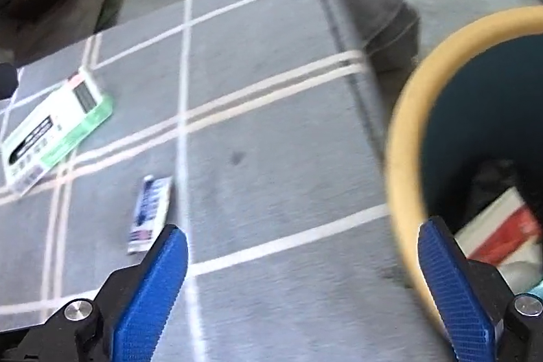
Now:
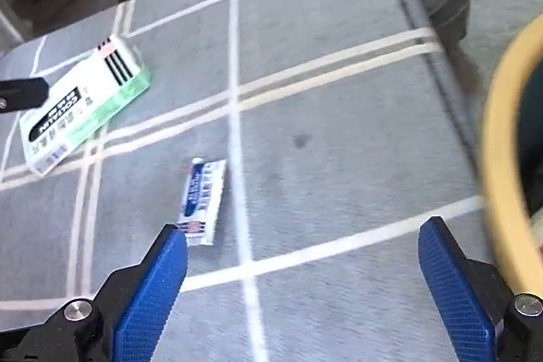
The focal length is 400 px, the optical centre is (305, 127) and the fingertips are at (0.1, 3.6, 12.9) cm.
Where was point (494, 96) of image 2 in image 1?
[400, 110]
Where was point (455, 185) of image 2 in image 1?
[369, 193]
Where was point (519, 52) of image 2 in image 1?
[430, 68]
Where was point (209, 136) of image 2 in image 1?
[161, 157]
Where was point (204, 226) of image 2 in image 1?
[151, 233]
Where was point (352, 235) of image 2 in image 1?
[277, 239]
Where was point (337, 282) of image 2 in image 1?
[263, 280]
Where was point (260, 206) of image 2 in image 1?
[201, 216]
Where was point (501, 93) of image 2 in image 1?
[407, 108]
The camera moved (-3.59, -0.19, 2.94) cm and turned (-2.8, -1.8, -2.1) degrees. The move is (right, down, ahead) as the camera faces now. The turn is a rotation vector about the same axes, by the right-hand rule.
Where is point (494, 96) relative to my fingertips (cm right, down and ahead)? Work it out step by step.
Same point in image 1: (400, 110)
Lens distortion: too large to triangulate
Depth by eye: about 18.8 cm
Right of the camera: about 9.7 cm
Down from the camera: about -1.6 cm
From the fingertips = (right, down, depth) - fingertips = (9.7, -1.6, 18.8) - (0.1, 3.6, 12.9) = (9.6, -5.2, 5.9) cm
Would the fingertips close on that exact spot? no
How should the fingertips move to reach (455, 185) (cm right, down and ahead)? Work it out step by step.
Same point in image 1: (369, 193)
Lens distortion: too large to triangulate
Depth by eye: about 20.1 cm
Right of the camera: about 8.0 cm
Down from the camera: about 3.1 cm
From the fingertips = (right, down, depth) - fingertips = (8.0, 3.1, 20.1) - (0.1, 3.6, 12.9) = (7.9, -0.5, 7.2) cm
Would the fingertips close on that exact spot? no
